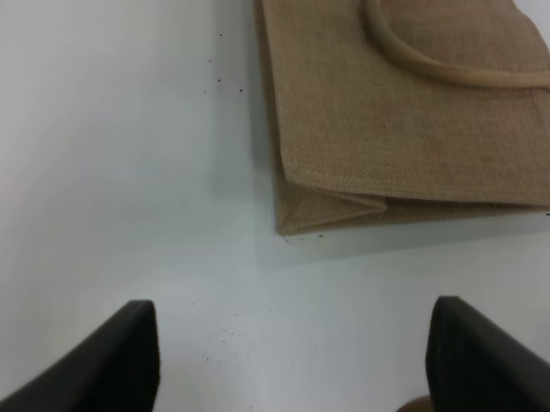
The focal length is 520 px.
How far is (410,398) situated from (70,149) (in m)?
0.314

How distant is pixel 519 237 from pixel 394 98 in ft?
0.450

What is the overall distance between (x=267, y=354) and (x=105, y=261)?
0.134m

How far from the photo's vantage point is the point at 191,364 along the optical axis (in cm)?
33.8

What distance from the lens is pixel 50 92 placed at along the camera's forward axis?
45.8 centimetres

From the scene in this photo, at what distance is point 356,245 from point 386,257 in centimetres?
2.3

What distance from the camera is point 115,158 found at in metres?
0.422

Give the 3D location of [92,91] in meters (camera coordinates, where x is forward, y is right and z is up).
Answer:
(0.458, -0.158, 0.097)

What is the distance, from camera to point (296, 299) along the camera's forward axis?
361 millimetres

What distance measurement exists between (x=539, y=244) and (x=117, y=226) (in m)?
0.309

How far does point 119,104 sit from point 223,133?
0.096 m

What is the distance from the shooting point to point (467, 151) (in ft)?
1.200

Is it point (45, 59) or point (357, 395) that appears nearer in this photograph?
point (357, 395)

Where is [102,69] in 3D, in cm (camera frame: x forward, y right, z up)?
(47.2, -15.3, 11.9)

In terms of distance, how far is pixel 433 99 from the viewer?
1.285ft

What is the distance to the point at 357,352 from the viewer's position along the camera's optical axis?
342mm

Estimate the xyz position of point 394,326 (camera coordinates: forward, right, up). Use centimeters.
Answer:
(35.1, 8.1, -8.3)

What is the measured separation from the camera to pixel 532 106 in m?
0.391

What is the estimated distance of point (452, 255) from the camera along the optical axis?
378 millimetres
